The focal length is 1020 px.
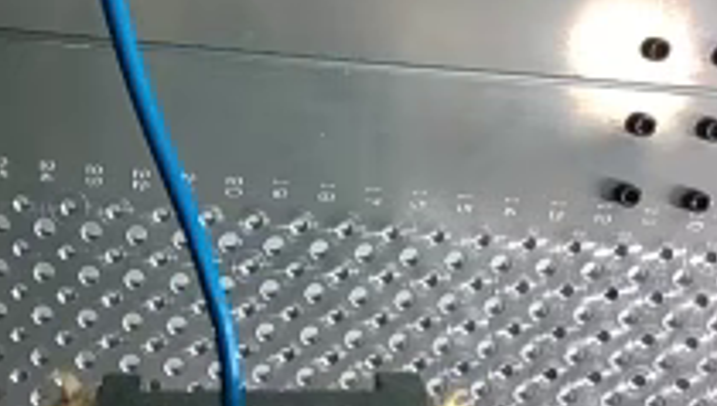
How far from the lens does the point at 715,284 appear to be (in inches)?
18.62

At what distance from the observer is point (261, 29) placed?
0.42 meters

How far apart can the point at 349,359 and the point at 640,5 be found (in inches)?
7.49

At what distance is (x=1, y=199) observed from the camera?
0.43 metres

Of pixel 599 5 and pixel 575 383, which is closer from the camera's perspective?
pixel 599 5

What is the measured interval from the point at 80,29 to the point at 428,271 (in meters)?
0.18

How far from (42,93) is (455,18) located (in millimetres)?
172

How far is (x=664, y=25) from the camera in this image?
0.44 metres

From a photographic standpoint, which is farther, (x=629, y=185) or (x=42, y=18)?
(x=629, y=185)

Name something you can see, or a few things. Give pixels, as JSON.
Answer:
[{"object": "blue cable", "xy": [155, 148]}]

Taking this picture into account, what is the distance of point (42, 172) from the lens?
42.7cm

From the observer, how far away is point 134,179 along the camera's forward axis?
1.418 ft

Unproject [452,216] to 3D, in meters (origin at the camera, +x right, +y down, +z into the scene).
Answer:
(0.040, 0.006, 0.452)

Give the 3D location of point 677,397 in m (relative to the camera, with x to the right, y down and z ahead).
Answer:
(0.145, 0.090, 0.484)

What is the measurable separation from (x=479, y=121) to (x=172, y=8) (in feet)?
0.45

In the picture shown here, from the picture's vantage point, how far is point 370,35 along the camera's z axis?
43.1cm

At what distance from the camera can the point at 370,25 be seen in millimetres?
430

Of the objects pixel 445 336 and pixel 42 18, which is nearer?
pixel 42 18
